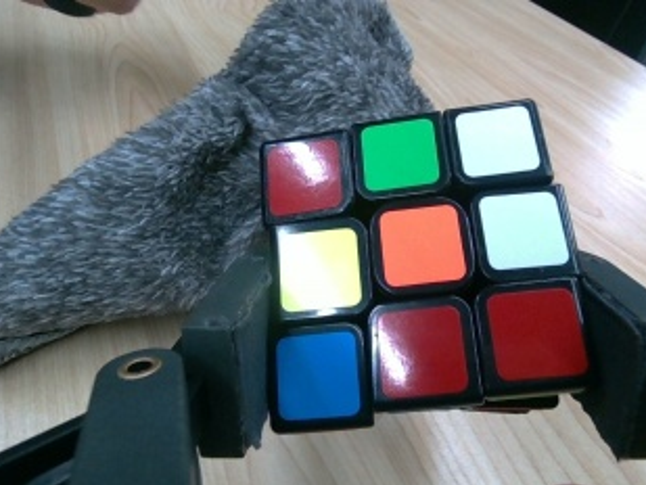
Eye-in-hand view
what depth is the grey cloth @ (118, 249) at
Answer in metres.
0.161 m
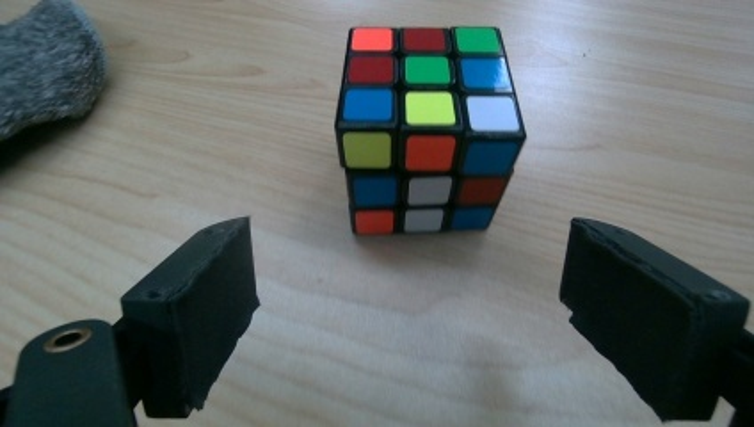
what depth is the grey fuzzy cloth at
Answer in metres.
0.192 m
